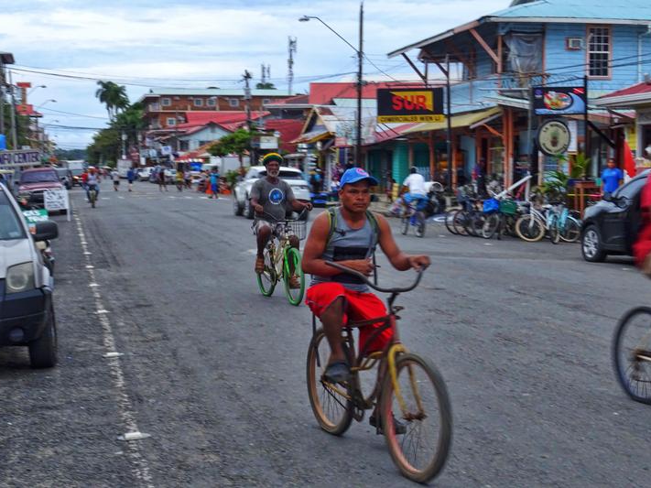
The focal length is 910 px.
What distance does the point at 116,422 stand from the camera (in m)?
6.19

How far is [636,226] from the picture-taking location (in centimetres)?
1572

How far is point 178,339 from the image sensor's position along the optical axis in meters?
9.14

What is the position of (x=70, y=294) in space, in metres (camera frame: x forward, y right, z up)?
(12.77, -3.58, -0.71)

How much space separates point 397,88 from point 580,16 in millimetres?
7122

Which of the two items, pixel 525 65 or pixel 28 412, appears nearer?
pixel 28 412

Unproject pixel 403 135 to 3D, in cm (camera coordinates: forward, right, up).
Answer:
(4015, 344, 478)

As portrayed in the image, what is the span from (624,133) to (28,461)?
25.6 m

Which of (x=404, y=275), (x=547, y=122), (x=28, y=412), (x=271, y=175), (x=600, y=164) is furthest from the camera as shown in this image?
(x=600, y=164)

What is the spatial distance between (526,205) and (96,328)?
15.5 metres

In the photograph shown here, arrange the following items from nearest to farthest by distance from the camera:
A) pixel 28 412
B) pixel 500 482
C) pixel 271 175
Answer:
pixel 500 482 → pixel 28 412 → pixel 271 175

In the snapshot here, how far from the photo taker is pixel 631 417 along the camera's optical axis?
6080 mm

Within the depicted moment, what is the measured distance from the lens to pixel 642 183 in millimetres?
15729

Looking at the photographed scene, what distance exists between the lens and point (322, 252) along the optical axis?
17.9 ft

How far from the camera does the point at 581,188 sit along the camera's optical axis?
23698 mm

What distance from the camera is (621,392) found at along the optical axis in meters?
6.77

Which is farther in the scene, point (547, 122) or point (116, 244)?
point (547, 122)

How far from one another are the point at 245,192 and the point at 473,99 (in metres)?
10.1

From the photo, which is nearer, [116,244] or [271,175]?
[271,175]

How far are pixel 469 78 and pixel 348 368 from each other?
32700 mm

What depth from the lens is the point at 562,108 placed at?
25620 mm

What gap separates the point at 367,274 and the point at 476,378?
92.8 inches

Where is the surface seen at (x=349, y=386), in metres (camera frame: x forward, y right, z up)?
(5.46, 0.14, -0.86)
